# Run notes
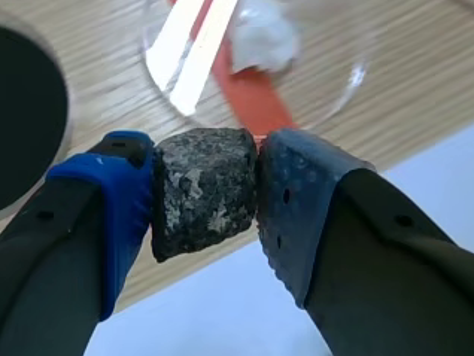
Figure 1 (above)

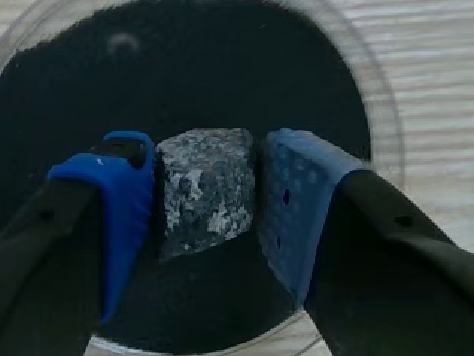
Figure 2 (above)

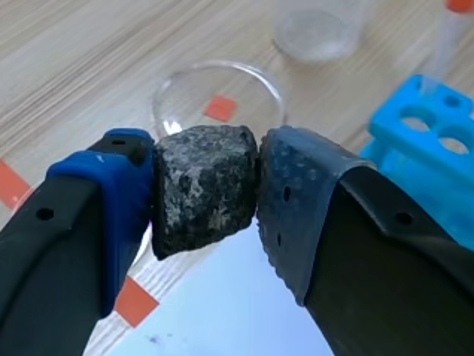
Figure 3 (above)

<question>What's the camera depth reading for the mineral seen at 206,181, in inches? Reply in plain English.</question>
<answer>5 inches, roughly.</answer>
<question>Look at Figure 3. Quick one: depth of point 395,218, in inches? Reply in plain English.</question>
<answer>About 4 inches.</answer>
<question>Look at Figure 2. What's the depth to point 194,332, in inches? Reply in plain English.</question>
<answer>Estimated at 5 inches.</answer>
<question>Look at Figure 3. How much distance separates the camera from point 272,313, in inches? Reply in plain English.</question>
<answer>Maybe 13 inches.</answer>
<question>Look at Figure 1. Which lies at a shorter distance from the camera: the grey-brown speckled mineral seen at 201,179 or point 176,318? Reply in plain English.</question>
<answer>It looks like the grey-brown speckled mineral seen at 201,179 is nearer.</answer>
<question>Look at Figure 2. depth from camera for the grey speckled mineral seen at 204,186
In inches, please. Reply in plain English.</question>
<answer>Roughly 5 inches from the viewpoint.</answer>
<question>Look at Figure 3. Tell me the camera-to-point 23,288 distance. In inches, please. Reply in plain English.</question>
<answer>About 3 inches from the camera.</answer>
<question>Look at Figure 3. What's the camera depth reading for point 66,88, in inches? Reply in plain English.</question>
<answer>It's 17 inches away.</answer>
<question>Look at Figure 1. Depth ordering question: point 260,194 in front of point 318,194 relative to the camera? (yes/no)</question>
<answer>No</answer>
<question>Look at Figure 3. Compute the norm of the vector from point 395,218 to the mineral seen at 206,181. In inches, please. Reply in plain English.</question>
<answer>roughly 2 inches</answer>
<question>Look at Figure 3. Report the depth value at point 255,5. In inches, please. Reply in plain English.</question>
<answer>Close to 19 inches.</answer>
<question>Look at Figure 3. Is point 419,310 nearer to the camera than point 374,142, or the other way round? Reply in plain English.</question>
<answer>point 419,310</answer>
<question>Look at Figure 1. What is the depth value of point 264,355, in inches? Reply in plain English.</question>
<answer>Looks like 9 inches.</answer>
